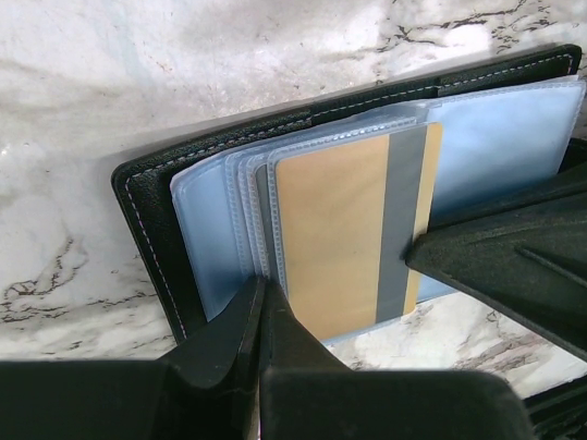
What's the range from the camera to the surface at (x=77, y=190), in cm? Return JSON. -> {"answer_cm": 11.3}
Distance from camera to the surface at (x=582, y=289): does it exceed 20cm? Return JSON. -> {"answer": false}
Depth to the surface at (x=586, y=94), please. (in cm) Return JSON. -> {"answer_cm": 17.5}
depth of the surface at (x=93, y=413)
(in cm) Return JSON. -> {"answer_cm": 3.0}
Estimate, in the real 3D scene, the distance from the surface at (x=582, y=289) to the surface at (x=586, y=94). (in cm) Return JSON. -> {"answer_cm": 8.0}
